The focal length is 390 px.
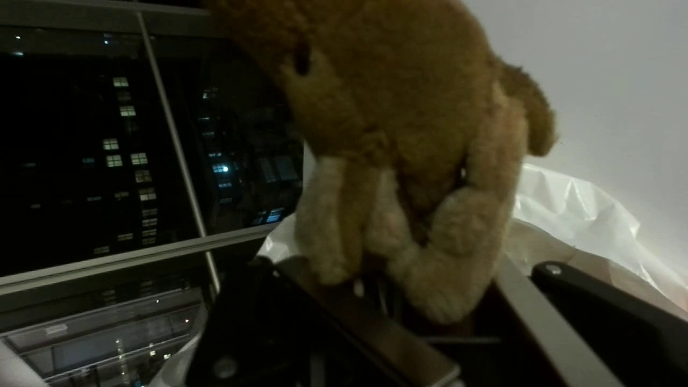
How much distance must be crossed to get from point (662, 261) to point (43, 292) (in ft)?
4.95

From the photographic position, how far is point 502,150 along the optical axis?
0.287 feet

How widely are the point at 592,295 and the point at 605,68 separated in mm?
154

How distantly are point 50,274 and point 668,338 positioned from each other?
58.17 inches

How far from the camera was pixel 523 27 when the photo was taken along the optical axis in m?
0.25

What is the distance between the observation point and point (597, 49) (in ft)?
0.70

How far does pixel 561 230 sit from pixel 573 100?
8.2 cm

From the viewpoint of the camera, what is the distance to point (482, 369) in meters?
0.09

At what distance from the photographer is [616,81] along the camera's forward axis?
208 mm

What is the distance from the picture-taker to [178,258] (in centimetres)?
139.4

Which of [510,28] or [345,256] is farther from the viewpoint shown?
[510,28]

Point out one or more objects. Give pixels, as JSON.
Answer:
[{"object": "brown plush toy", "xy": [398, 91]}]

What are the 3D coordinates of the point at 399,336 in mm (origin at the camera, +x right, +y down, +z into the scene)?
(12, 31, 86)

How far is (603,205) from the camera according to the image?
198mm

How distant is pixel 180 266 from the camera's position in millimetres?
1458

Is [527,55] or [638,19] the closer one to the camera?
[638,19]

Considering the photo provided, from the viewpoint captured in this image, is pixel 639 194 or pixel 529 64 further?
pixel 529 64

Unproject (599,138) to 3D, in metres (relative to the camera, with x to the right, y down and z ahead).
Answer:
(0.139, -0.031, 0.217)
